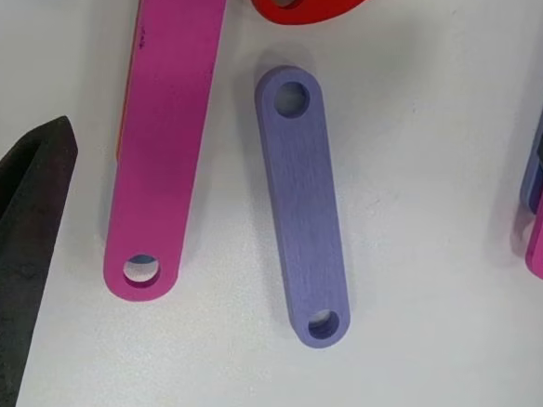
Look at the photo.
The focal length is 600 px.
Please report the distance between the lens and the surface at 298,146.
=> 16.5 cm.
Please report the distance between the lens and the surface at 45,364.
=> 17.2 cm.
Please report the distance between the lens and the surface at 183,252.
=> 17.3 cm.
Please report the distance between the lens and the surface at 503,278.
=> 21.1 cm.
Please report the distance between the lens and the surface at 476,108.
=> 18.6 cm.
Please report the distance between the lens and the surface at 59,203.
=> 11.2 cm.
